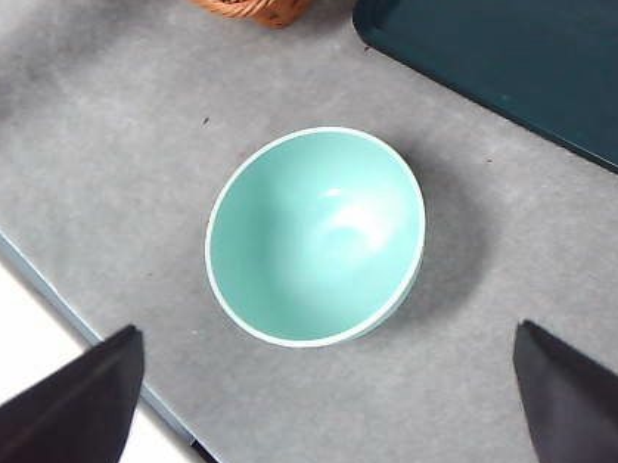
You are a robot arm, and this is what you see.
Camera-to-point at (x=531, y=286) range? 350 mm
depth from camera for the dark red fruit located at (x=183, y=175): Not found
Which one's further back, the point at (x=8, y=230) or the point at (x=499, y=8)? The point at (x=8, y=230)
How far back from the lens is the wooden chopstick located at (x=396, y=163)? Can't see any wooden chopstick
